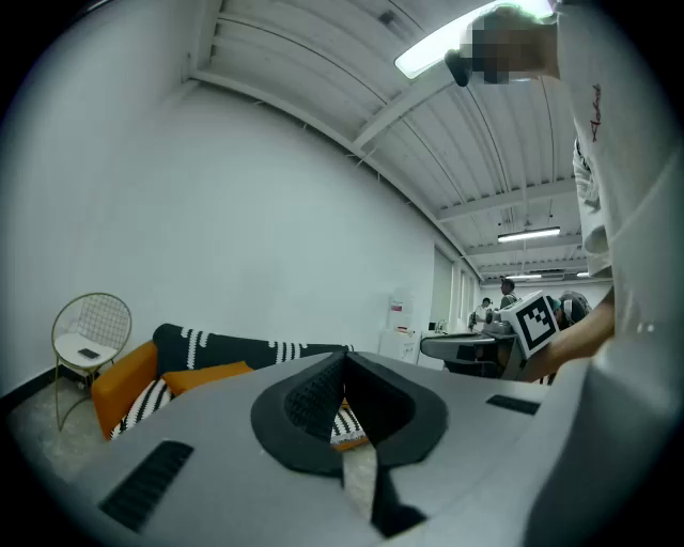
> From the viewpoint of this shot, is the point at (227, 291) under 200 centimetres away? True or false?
true
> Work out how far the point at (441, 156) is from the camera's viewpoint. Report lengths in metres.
1.528
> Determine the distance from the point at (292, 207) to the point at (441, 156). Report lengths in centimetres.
188.5
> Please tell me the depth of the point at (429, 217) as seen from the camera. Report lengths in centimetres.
247.6
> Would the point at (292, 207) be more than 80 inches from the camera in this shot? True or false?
false
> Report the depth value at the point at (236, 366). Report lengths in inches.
33.2
